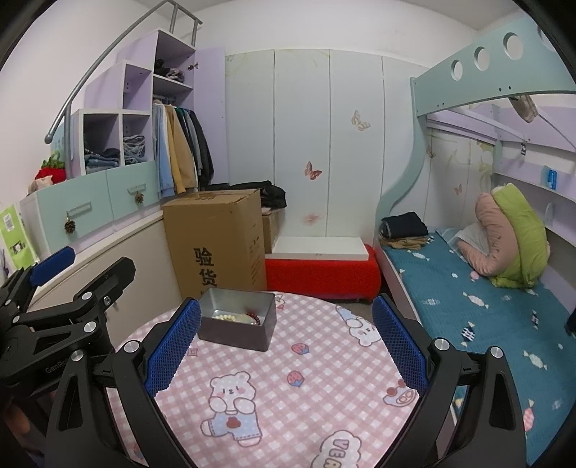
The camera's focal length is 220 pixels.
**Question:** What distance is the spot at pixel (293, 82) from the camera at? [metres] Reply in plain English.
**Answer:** Seen from the camera, the spot at pixel (293, 82) lies at a depth of 1.320 metres.

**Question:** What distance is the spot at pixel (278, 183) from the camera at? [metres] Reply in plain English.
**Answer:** Seen from the camera, the spot at pixel (278, 183) lies at a depth of 1.631 metres.

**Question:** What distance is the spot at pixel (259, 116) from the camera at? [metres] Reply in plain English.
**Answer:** Seen from the camera, the spot at pixel (259, 116) lies at a depth of 1.450 metres.

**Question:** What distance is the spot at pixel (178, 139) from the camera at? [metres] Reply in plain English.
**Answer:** Seen from the camera, the spot at pixel (178, 139) lies at a depth of 1.122 metres.

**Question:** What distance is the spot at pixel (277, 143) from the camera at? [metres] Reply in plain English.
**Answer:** Seen from the camera, the spot at pixel (277, 143) lies at a depth of 1.516 metres.

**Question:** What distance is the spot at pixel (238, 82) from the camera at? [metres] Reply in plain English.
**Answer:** Seen from the camera, the spot at pixel (238, 82) lies at a depth of 1.355 metres.

